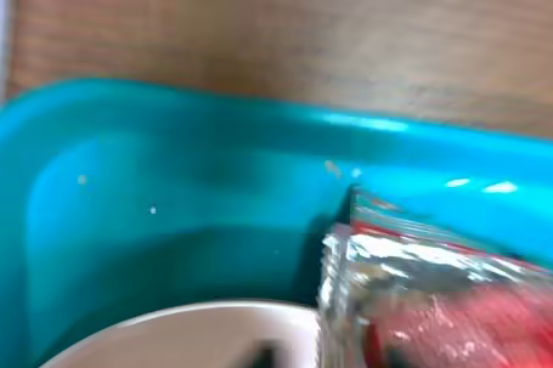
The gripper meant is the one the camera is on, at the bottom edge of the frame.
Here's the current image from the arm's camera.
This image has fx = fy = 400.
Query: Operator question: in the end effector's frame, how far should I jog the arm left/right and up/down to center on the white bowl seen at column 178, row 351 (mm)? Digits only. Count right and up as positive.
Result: [-51, -26]
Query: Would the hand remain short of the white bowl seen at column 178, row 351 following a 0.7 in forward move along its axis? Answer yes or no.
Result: yes
